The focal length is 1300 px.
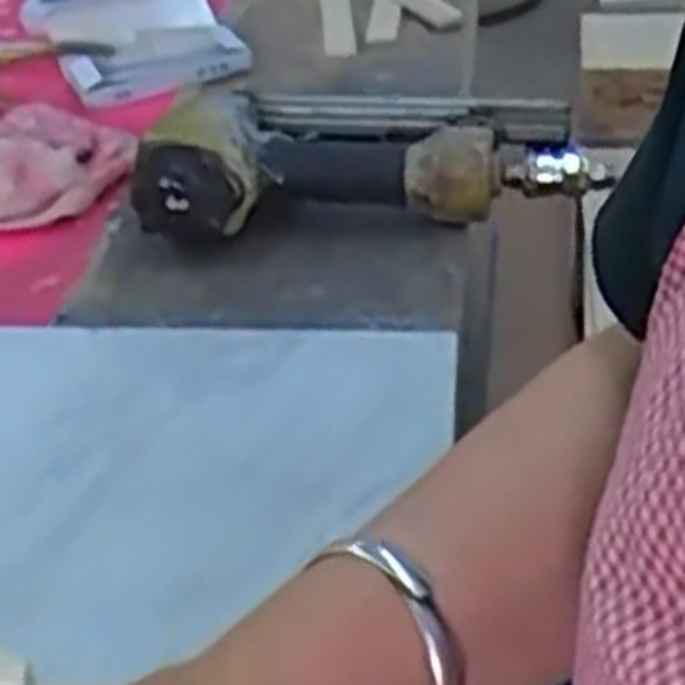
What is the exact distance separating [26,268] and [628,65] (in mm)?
494

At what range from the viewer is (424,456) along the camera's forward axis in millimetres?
563

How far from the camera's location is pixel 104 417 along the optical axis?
58.4cm

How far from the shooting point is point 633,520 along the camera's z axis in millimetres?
283

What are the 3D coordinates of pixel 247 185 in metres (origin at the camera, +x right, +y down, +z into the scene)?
(-0.052, -0.085, 0.697)

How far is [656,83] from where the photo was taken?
0.974 meters

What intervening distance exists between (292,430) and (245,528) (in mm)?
63

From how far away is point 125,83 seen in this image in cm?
88.8

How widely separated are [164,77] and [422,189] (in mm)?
287

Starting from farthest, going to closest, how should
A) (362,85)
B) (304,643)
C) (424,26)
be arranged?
1. (424,26)
2. (362,85)
3. (304,643)

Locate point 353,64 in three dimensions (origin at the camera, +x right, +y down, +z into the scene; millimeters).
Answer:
(7, -195, 899)

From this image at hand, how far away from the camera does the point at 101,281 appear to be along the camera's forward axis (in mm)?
711

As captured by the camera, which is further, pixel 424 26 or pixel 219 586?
pixel 424 26

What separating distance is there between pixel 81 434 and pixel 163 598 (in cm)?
11.0

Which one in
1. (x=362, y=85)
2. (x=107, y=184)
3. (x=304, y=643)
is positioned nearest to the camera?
(x=304, y=643)

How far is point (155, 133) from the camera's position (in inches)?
27.72

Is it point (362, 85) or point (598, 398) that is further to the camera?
point (362, 85)

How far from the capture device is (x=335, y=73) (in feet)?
2.913

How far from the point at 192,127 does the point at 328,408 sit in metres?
0.209

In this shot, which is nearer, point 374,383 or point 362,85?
point 374,383

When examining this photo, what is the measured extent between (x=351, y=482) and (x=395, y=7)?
1.759ft

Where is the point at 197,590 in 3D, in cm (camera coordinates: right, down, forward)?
(-5.6, 9.4, 49.8)

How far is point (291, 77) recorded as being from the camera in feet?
2.897
